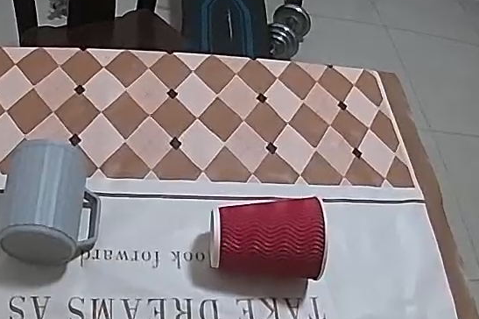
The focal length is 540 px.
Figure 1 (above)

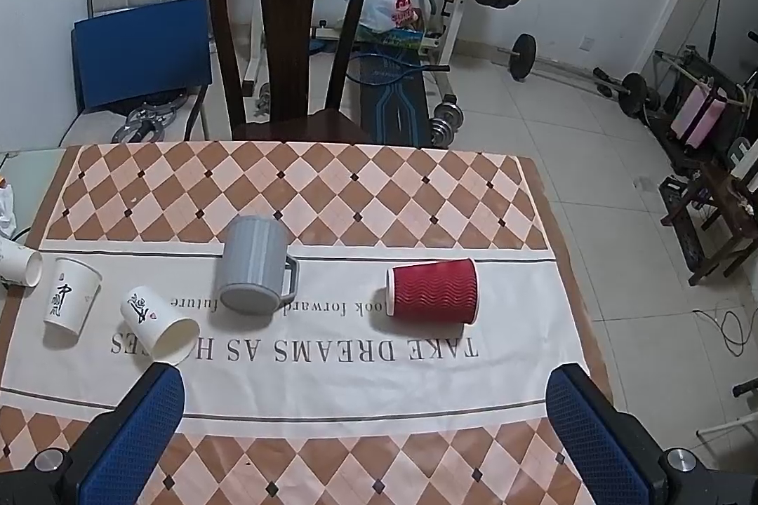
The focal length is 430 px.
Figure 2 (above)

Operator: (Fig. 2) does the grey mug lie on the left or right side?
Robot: left
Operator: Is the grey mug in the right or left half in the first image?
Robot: left
